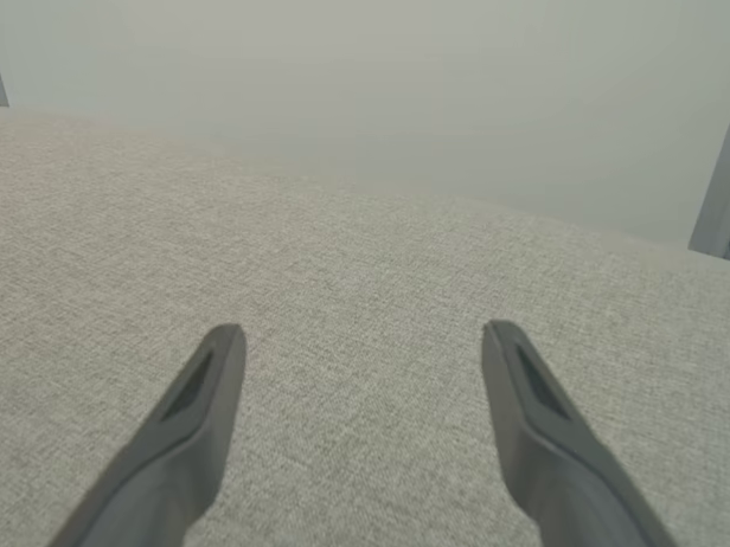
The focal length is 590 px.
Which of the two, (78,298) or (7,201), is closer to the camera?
(78,298)

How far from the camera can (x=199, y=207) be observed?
0.279m

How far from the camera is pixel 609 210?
552mm

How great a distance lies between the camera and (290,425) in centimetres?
15.1

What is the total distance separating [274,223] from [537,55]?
365 millimetres

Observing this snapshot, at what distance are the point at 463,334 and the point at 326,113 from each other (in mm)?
494

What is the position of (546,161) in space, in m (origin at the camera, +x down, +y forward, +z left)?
(-0.106, 0.559, -0.172)

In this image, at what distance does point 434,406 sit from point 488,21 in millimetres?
463

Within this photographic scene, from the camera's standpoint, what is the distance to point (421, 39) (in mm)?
562

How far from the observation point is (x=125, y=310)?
0.640 ft

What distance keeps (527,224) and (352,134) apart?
1.234ft

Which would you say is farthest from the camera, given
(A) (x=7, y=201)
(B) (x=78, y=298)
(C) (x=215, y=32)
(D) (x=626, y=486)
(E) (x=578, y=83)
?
(C) (x=215, y=32)

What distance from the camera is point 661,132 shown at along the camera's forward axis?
507 mm

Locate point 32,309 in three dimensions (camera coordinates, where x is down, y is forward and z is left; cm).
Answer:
(1.2, 19.5, 11.3)

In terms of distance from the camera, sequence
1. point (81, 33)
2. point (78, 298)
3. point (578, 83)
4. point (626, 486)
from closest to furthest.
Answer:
point (626, 486), point (78, 298), point (578, 83), point (81, 33)

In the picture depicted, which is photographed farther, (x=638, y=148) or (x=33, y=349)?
(x=638, y=148)

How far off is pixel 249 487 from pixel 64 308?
0.104 meters

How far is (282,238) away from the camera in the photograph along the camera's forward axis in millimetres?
249

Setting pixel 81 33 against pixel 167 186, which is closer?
pixel 167 186

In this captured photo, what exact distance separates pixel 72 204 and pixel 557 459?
0.264m

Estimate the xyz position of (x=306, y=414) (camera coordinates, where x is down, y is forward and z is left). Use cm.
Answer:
(3.8, 15.5, 1.6)

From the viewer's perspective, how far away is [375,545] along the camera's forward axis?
12.1 cm

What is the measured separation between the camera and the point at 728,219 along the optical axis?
0.517 metres
